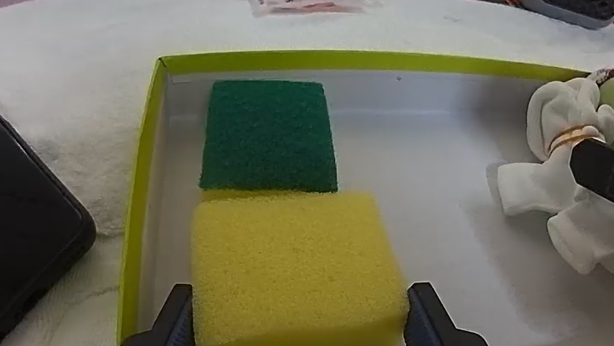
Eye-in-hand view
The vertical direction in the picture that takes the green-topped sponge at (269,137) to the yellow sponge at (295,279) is down.
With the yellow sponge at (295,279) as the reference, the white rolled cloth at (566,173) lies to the right in the picture.
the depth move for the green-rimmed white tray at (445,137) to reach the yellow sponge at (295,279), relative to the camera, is closer
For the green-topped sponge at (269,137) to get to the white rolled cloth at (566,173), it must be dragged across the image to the right.
